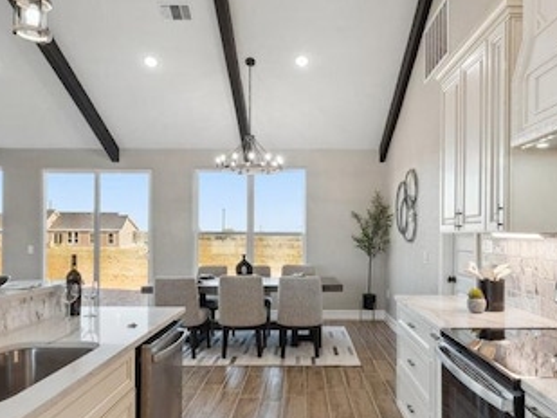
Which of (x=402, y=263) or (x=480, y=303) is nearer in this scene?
(x=480, y=303)

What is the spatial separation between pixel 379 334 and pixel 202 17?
14.8 ft

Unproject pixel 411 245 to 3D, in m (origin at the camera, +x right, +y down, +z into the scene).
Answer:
(1.68, 0.48, 5.95)

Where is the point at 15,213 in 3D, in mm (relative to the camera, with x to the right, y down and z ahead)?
(-4293, 96, 7999)

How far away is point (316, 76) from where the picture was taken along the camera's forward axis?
6.30 metres

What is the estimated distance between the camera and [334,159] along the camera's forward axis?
788 cm

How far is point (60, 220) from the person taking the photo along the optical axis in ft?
26.4

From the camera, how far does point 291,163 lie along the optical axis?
25.9 feet

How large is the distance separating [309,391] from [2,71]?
550 centimetres

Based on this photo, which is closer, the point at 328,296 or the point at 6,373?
the point at 6,373

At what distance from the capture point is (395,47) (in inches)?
230

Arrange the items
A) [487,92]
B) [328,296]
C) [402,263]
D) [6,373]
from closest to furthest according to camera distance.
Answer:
1. [6,373]
2. [487,92]
3. [402,263]
4. [328,296]

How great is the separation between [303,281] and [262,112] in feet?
9.63

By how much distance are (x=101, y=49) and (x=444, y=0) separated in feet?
12.9

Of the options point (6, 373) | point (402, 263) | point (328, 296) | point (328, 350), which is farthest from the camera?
point (328, 296)

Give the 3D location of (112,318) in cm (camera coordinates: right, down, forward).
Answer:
(-93, 62, 270)

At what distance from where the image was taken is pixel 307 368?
4729 millimetres

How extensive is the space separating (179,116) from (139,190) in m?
1.62

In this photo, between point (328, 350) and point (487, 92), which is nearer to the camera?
point (487, 92)

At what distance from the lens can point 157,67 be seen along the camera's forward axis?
6207mm

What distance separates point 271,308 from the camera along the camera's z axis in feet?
18.8

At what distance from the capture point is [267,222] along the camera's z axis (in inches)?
312

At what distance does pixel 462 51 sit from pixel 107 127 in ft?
19.3
